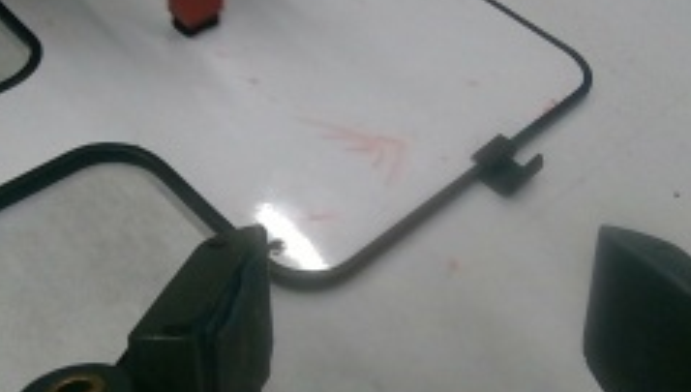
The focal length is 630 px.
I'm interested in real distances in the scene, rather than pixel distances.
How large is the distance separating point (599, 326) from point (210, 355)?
61 mm

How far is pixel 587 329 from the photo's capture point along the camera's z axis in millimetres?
104

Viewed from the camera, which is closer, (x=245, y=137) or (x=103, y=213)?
(x=103, y=213)

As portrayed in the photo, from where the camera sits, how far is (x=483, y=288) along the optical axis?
18.0 centimetres

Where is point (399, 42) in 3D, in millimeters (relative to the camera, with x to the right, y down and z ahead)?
(21, -58, 246)

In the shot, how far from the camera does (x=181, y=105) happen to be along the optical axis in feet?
0.690

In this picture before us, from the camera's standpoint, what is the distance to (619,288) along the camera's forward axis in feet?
0.297

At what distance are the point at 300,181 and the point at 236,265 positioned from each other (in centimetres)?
10.7

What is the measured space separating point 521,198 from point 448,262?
0.039 meters

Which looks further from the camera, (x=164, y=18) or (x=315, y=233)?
(x=164, y=18)

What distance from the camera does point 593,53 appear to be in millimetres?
263

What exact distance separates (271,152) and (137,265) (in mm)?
54

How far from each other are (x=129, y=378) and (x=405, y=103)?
0.167 meters

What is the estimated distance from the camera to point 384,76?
0.760 feet

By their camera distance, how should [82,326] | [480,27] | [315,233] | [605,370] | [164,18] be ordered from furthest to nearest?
1. [480,27]
2. [164,18]
3. [315,233]
4. [82,326]
5. [605,370]

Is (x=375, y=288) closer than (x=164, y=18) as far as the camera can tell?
Yes

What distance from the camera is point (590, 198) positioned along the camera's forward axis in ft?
0.684

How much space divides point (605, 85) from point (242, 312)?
0.210 metres

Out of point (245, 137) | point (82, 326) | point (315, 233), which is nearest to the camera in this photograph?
point (82, 326)

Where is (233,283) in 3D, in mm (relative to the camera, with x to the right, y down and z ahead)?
(-15, 12, 85)

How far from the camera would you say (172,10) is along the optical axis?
227mm

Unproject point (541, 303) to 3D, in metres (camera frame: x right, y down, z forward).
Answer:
(0.057, 0.031, 0.179)

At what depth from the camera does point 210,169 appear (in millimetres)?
194
